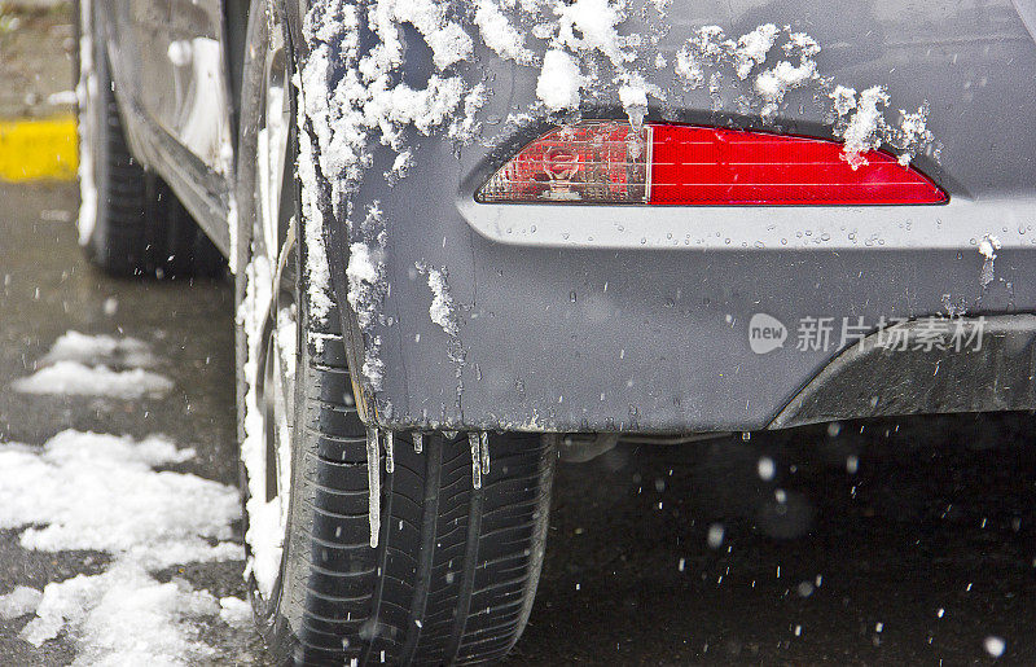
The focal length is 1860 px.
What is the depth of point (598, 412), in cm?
146.9
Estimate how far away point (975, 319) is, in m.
1.47
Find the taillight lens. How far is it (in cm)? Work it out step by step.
Pixel: (698, 171)
Endpoints: (508, 163), (943, 194)
Size in pixels = sqrt((943 - 508)^2 + (194 - 163)^2) = 436 px
Actual size: about 33.8 cm
Depth = focal length * actual size / size in pixels = 1860 * 33.8 / 436 = 144.2 cm
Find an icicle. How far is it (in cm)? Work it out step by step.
Pixel: (373, 485)
Endpoints: (372, 426), (374, 547)
Size in pixels = sqrt((374 - 372)^2 + (547 - 426)^2) = 121 px
Actual size: about 10.1 cm
Depth = focal length * actual size / size in pixels = 1860 * 10.1 / 121 = 155.3 cm
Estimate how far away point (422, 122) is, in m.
1.42
